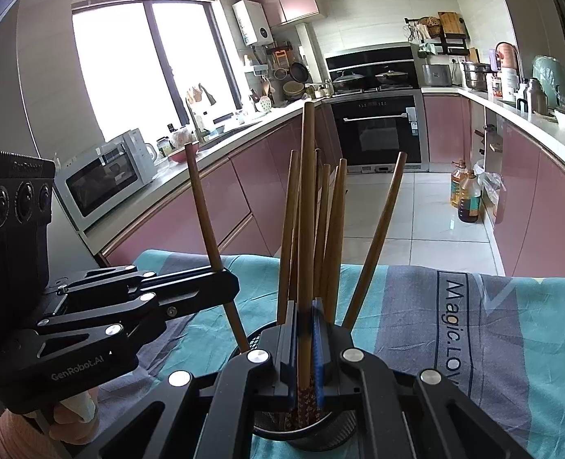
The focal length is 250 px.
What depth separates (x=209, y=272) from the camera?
0.422 ft

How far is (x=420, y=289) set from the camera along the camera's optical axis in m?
0.245

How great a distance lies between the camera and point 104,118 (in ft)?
3.556

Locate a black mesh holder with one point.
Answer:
[305,433]

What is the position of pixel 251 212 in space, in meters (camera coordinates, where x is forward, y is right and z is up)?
(1.270, -0.158, 0.084)

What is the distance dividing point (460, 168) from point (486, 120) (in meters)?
0.416

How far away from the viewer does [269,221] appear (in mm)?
1420

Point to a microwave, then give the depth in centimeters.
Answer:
[104,176], 75.0 centimeters

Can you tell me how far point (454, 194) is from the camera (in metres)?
1.427

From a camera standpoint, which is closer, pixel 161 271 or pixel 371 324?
pixel 371 324

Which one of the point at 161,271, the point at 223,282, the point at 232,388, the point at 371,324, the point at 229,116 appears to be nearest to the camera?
the point at 232,388

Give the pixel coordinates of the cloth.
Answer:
(525, 331)

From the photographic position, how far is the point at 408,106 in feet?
5.615

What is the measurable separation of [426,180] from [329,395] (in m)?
2.237

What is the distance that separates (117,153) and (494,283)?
1098 millimetres

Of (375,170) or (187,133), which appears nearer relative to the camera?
(187,133)

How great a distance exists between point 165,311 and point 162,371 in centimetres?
23.6

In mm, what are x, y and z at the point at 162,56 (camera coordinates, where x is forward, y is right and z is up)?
(1352, -894, 1271)

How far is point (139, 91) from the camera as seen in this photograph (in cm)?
127.3

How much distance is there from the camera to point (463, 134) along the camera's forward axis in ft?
5.195
